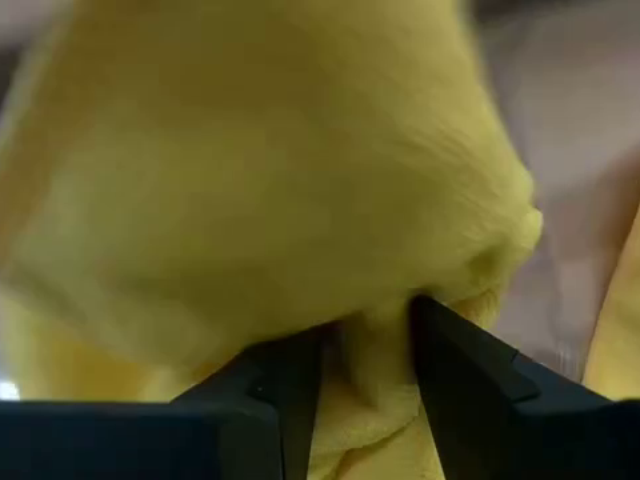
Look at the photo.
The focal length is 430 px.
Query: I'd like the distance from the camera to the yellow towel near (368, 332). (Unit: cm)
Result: 9.4
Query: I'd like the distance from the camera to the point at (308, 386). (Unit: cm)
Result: 8.0
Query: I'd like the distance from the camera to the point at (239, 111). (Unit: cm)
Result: 8.9
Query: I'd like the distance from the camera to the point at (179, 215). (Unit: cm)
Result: 9.1
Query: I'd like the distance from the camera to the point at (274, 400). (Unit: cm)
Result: 6.0
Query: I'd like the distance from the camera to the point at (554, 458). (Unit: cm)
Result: 4.8
